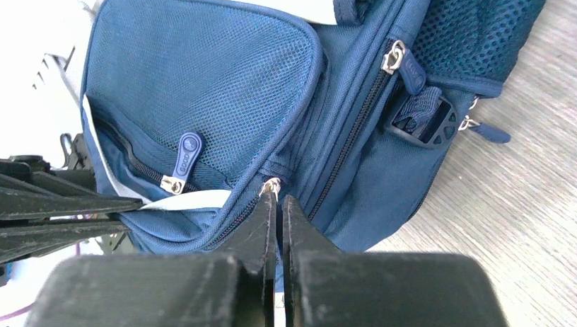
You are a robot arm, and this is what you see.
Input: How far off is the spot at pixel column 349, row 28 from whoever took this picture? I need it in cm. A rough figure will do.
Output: 15 cm
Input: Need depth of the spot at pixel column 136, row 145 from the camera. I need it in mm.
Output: 207 mm
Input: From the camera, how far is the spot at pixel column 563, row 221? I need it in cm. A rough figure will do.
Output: 19 cm
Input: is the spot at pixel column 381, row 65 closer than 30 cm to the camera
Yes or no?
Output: yes
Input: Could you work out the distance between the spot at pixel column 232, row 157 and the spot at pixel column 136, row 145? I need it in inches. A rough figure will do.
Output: 3 in
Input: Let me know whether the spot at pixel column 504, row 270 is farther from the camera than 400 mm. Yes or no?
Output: no
